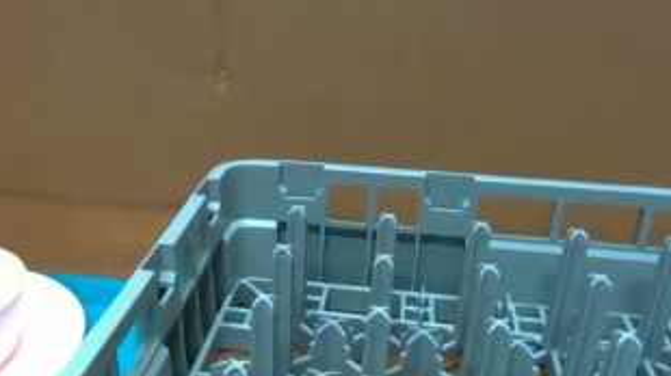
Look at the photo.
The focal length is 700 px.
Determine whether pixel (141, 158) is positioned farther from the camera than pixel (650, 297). yes
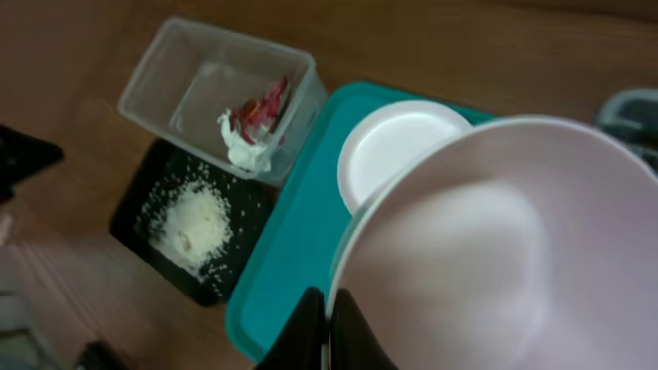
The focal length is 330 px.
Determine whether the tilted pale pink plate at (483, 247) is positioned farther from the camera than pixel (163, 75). no
